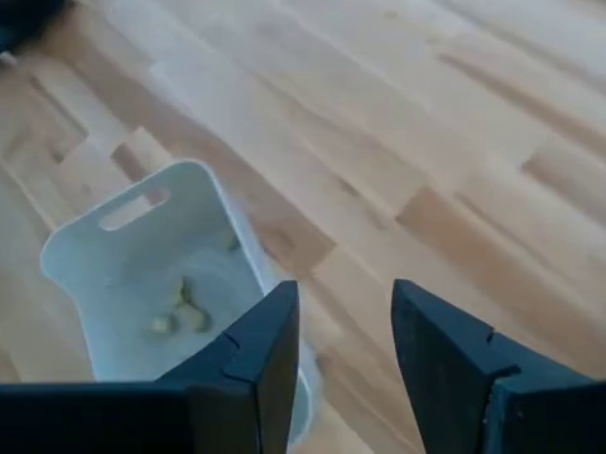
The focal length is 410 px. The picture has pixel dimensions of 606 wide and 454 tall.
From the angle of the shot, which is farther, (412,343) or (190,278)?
(190,278)

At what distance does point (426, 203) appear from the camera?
317 mm

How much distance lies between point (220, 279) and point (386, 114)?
0.20 meters

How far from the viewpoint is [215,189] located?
0.32 m

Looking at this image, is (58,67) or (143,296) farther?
(58,67)

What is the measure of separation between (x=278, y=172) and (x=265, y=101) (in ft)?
0.24

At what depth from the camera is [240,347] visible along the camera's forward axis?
6.8cm

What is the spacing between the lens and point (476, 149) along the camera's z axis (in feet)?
1.05

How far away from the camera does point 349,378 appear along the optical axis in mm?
293

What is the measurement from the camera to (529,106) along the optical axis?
0.32 meters

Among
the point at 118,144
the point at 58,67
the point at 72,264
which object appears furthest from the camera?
the point at 58,67

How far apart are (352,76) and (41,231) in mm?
330

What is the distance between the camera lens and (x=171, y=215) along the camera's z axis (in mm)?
327

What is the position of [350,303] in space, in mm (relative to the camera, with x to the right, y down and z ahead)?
(36, 58, 308)

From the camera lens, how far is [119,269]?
34.6 centimetres

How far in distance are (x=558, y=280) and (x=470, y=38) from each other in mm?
214

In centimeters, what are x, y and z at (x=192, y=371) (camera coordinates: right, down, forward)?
(-1.6, 2.1, 6.0)
